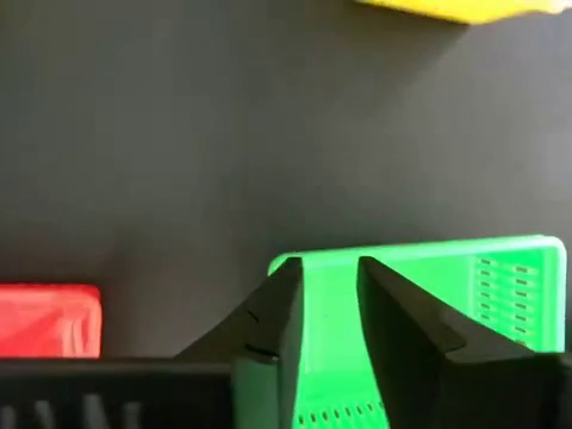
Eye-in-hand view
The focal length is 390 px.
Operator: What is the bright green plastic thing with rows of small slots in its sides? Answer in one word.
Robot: Basket
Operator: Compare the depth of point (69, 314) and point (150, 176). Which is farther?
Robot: point (150, 176)
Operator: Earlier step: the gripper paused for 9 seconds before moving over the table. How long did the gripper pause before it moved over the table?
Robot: The gripper paused for 9 seconds.
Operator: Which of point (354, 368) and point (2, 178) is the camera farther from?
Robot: point (354, 368)
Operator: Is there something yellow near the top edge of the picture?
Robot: Yes, there is
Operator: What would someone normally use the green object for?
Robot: Holding or storing small items
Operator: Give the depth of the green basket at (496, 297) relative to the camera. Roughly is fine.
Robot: 22 cm
